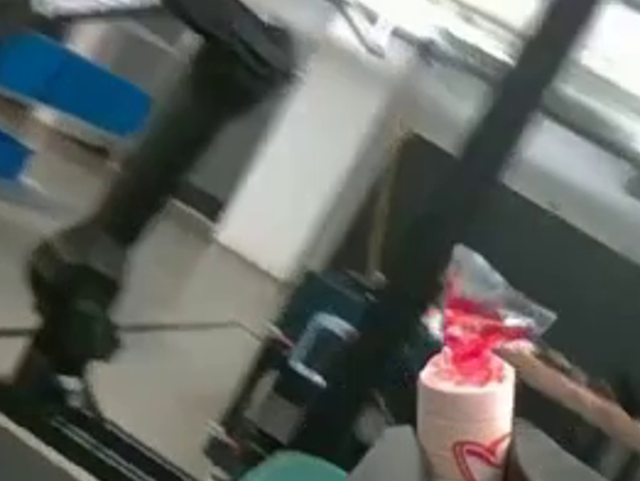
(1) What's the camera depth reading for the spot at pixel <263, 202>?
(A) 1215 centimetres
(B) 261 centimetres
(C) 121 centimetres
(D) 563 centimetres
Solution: D
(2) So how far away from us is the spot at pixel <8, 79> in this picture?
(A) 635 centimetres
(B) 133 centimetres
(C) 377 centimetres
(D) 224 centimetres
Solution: C
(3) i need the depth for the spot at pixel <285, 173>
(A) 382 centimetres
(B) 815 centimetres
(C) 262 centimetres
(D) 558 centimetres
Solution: D
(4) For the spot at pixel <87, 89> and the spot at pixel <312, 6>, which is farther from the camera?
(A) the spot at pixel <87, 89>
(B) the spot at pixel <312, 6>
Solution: B
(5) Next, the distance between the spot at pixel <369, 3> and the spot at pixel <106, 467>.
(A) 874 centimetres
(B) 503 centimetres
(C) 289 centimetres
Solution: B
